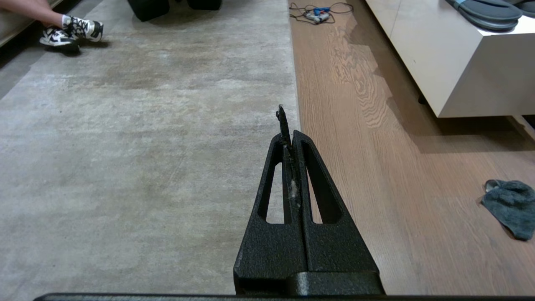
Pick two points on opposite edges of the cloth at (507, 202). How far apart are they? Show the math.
Real size ≈ 15.1 cm
Edges: (507, 180), (507, 229)
Size in the image = 229 − 180 = 49 px
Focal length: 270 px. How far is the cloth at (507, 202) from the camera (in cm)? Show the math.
Distance = focal length × real size ÷ size in the image = 270 × 15.1 ÷ 49 = 83.2 cm
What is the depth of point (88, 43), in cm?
161.4
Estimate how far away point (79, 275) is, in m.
0.749
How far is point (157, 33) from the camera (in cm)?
166.3
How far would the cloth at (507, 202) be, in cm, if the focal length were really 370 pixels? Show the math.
Distance = focal length × real size ÷ size in the image = 370 × 15.1 ÷ 49 = 114.0 cm
